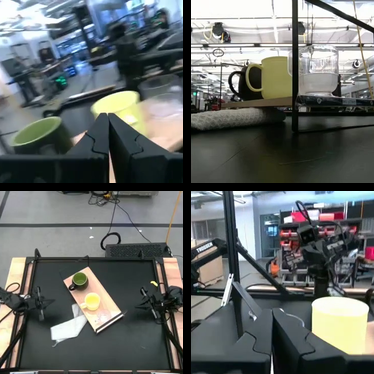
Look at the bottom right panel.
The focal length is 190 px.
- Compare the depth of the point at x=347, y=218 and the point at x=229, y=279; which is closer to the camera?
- the point at x=229, y=279
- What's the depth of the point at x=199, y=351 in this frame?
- 0.40m
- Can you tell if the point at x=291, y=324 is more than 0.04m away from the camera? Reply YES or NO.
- YES
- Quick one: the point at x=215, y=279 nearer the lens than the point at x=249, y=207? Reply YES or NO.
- YES
